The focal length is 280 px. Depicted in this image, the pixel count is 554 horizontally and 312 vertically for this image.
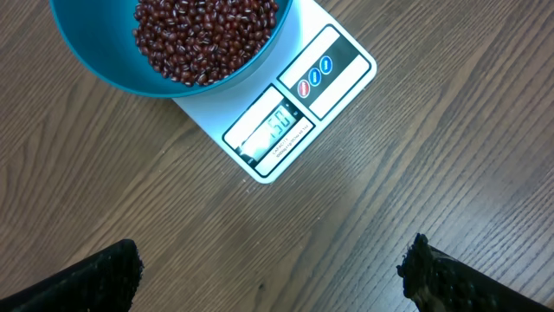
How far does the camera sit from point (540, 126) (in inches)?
9.80

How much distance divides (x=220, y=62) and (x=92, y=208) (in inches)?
8.09

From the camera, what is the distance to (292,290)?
268 millimetres

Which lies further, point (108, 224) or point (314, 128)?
point (108, 224)

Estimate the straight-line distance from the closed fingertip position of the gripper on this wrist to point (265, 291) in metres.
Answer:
0.200

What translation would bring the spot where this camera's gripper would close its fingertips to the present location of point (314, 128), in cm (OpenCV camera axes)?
(3.3, -5.9, 15.9)

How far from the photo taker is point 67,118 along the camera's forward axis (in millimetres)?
294

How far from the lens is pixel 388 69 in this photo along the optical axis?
10.32 inches

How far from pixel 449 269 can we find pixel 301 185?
0.639 feet

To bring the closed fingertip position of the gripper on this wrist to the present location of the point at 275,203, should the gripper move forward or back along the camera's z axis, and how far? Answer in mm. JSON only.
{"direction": "forward", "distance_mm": 175}

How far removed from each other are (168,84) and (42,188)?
0.195 meters

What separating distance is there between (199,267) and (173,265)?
27 millimetres

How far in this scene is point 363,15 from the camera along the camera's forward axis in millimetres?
265

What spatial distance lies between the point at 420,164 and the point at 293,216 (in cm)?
12.7

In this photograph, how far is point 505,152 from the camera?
25.1 centimetres

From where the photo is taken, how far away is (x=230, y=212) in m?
0.275

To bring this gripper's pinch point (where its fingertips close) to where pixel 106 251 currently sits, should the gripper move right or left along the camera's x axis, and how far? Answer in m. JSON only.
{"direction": "left", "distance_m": 0.049}

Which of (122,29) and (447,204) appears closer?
(122,29)

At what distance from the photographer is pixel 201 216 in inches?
10.93

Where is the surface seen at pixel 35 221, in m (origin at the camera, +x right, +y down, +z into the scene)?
(-0.258, 0.068, 0.295)

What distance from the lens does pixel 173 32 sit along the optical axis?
8.78 inches

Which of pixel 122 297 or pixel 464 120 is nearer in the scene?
pixel 122 297

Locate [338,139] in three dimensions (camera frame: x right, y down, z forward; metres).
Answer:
(0.057, -0.017, 0.266)

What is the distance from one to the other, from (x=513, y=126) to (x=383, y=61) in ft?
0.429

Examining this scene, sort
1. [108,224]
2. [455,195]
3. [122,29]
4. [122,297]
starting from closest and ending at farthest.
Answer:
[122,297]
[122,29]
[455,195]
[108,224]

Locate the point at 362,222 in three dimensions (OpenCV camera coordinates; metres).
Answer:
(0.078, 0.061, 0.262)

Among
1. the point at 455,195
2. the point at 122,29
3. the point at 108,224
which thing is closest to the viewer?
the point at 122,29
